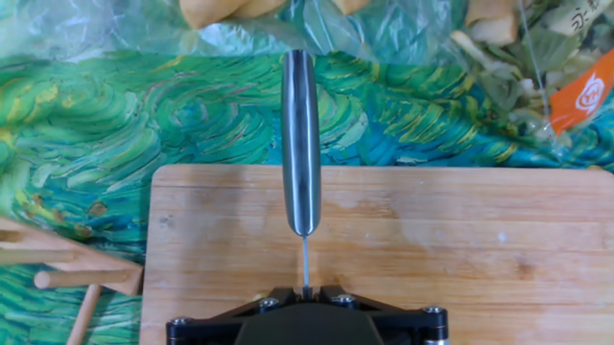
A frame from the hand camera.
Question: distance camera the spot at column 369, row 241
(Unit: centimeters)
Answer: The spot at column 369, row 241 has a depth from the camera of 30.6 cm.

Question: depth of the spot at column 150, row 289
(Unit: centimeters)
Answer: Looking through the camera, the spot at column 150, row 289 is about 30.8 cm away.

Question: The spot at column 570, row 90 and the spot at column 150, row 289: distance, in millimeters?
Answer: As the crow flies, the spot at column 570, row 90 to the spot at column 150, row 289 is 309 mm.

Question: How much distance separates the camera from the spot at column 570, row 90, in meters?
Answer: The distance from the camera to the spot at column 570, row 90 is 0.272 m.

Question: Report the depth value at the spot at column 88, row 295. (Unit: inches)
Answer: Seen from the camera, the spot at column 88, row 295 lies at a depth of 12.3 in.

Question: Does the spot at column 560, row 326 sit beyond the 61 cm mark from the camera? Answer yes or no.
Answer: no

